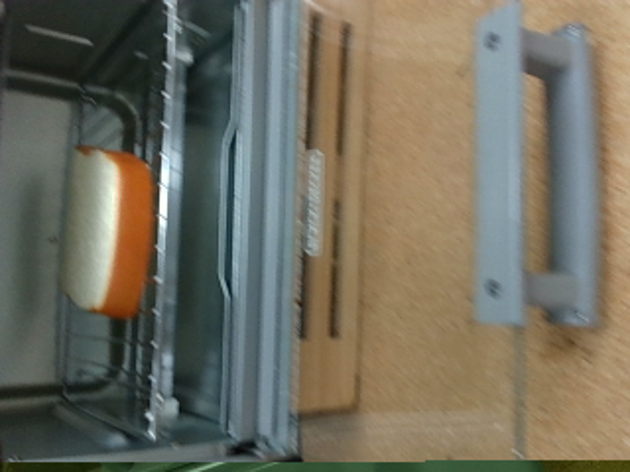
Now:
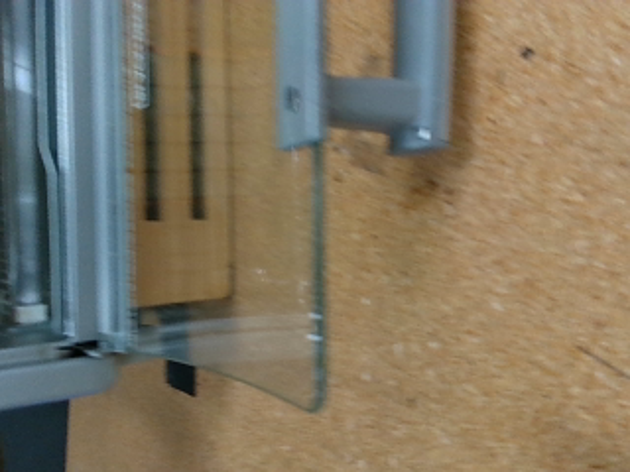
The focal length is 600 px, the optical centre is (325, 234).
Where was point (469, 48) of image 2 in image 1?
[606, 248]
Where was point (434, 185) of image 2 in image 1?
[572, 344]
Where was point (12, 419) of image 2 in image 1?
out of view
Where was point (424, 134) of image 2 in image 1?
[583, 317]
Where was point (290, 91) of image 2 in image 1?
[491, 283]
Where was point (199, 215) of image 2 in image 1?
[335, 334]
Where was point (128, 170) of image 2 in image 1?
[297, 301]
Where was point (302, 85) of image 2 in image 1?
[505, 282]
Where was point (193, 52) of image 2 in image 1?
[337, 202]
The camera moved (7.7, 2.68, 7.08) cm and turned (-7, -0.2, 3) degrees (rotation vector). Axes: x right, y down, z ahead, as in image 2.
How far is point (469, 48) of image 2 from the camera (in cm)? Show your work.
Same point in image 1: (606, 248)
Lens distortion: small
Without the rotation = (606, 248) rotated by (7, 0.2, -3) degrees = (609, 160)
Disparity in x = 609 - 469 = 140 px
Pixels from centre = 609 - 325 = 284 px
Depth = (focal length × move right - pixels from centre × move ahead) / disparity = (600 × 7.7 - 284 × 7.08) / 140 = (4620 - 2010.72) / 140 = 2609.28 / 140 = 18.6 cm
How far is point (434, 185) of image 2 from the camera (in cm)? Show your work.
Same point in image 1: (572, 344)
Lens distortion: small
Without the rotation = (572, 344) rotated by (7, 0.2, -3) degrees = (575, 257)
Disparity in x = 575 - 434 = 141 px
Pixels from centre = 575 - 325 = 250 px
Depth = (focal length × move right - pixels from centre × move ahead) / disparity = (600 × 7.7 - 250 × 7.08) / 141 = (4620 - 1770) / 141 = 2850 / 141 = 20.2 cm
